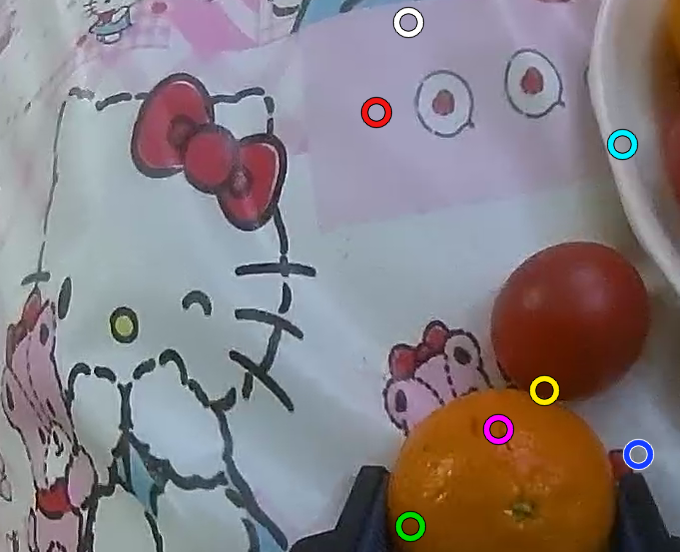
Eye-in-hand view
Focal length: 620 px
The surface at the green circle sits ten centimetres from the camera.
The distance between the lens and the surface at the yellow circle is eleven centimetres.
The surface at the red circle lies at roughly fifteen centimetres from the camera.
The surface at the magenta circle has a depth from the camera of ten centimetres.
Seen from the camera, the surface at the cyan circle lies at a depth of twelve centimetres.
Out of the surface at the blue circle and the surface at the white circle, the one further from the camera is the surface at the white circle.
